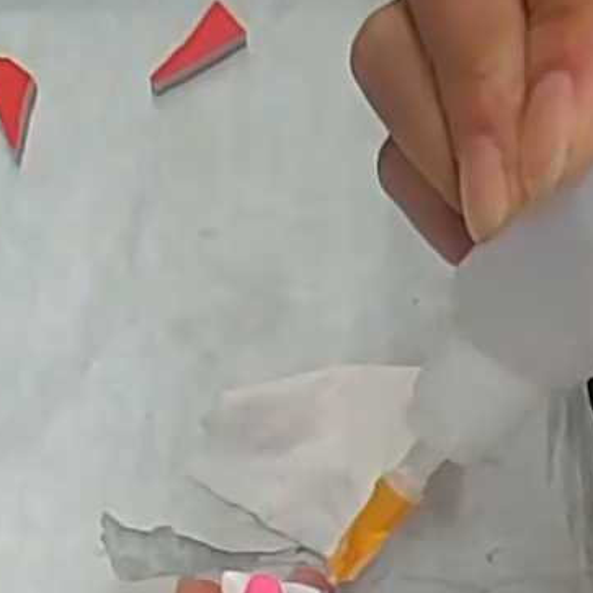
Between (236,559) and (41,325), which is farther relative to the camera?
(41,325)

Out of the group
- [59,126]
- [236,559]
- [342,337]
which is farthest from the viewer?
[59,126]

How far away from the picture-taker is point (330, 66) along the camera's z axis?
33.8cm

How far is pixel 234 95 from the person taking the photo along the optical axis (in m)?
0.339

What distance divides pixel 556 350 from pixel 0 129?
9.29 inches

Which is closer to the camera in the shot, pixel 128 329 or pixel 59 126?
pixel 128 329

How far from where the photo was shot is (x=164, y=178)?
0.322 metres

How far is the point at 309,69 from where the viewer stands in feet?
1.113

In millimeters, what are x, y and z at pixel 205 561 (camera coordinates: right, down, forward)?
(-23, 66, 265)

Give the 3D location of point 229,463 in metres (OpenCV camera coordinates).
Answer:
(-0.017, 0.043, 0.275)

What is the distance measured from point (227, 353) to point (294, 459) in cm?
3.8

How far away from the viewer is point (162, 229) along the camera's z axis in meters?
0.312

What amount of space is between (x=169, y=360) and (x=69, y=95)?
0.097 m

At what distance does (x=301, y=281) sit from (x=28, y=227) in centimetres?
8.1

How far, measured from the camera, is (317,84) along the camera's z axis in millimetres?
336

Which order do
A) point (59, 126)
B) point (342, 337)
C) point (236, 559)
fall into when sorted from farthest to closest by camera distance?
point (59, 126), point (342, 337), point (236, 559)

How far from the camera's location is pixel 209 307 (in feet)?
0.984

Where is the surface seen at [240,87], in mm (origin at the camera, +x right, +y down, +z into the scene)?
(-17, -63, 340)

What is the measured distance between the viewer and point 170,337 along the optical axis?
0.970 ft

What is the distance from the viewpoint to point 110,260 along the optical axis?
308 mm

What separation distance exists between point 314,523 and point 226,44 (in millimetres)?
154

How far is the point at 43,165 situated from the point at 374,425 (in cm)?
13.0

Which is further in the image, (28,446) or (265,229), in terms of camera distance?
(265,229)
